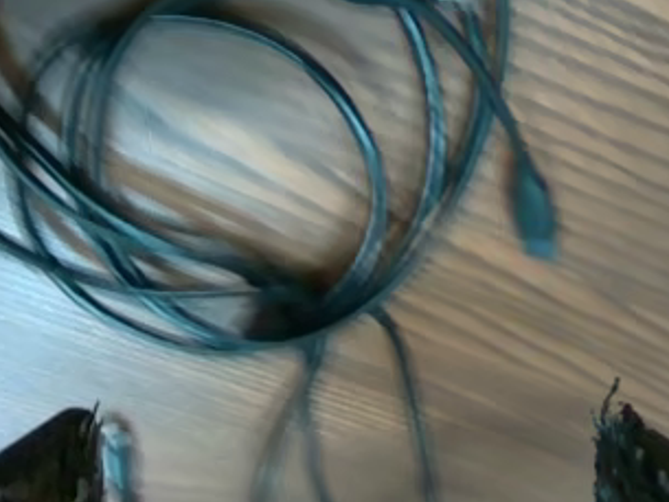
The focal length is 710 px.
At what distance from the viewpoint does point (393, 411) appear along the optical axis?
31.0 centimetres

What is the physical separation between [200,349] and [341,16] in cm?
13.8

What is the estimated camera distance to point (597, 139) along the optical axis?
0.782 feet

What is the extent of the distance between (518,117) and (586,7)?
0.040 metres

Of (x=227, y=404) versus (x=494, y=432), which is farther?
(x=494, y=432)

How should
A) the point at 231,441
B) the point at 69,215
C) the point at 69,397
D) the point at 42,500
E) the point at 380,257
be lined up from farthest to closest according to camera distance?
the point at 231,441 > the point at 69,397 > the point at 380,257 > the point at 69,215 > the point at 42,500

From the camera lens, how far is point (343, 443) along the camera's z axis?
0.319 m

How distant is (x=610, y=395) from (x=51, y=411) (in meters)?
0.237

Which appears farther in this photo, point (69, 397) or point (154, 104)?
point (69, 397)

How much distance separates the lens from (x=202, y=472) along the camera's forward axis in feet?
1.048

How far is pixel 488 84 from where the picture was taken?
0.221 metres

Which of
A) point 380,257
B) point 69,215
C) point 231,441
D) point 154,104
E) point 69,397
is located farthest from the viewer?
point 231,441

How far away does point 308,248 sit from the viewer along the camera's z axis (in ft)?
0.828

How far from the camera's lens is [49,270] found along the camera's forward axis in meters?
0.246

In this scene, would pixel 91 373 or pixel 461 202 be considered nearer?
pixel 461 202

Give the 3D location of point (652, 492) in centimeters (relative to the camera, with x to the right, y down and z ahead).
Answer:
(3.6, 2.7, 8.1)

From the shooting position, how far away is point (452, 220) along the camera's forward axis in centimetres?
25.2

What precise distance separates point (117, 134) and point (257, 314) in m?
0.086

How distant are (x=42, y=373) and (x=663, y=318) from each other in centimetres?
24.8

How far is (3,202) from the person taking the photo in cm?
22.8

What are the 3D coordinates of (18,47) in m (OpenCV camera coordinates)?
(-0.089, -0.058, 0.199)

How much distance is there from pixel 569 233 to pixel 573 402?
97mm

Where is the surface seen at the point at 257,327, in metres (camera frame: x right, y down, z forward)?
(-0.029, 0.028, 0.272)
